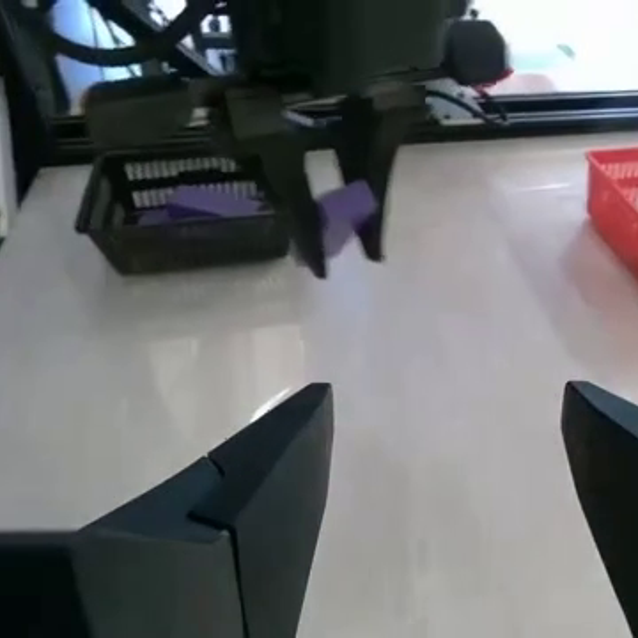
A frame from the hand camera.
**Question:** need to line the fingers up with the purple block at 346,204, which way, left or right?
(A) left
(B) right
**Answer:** (A) left

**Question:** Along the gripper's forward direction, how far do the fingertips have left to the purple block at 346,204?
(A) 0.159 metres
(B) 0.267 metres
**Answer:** (A) 0.159 metres

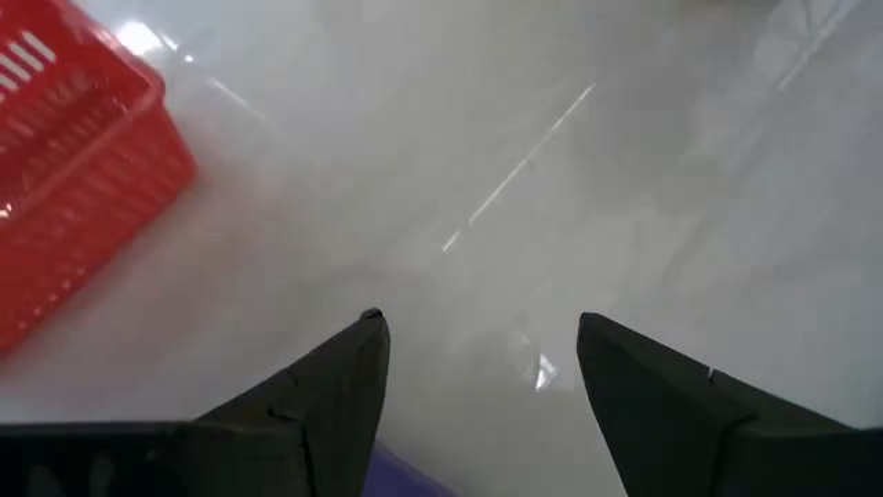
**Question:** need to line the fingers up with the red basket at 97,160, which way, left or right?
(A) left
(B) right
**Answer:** (A) left

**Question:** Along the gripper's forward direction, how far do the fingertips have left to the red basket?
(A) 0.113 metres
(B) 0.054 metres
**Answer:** (B) 0.054 metres

